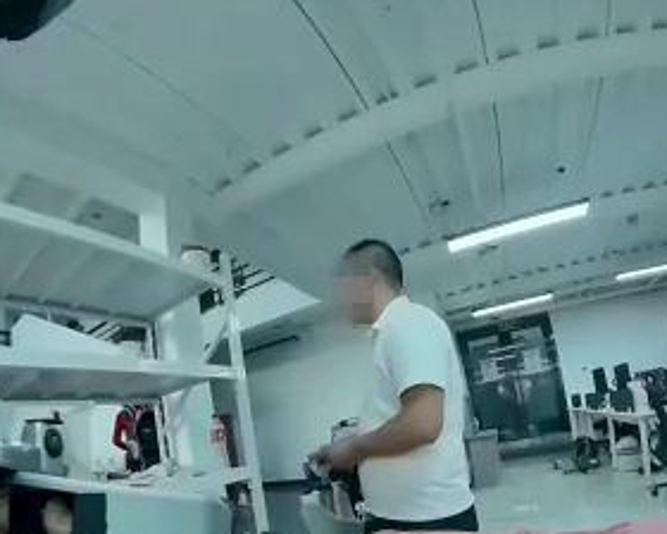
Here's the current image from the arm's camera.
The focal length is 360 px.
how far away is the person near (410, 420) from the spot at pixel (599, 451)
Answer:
5.12 m
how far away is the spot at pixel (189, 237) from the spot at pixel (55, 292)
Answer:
0.98 m
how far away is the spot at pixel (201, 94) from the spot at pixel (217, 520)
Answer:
2.25 m
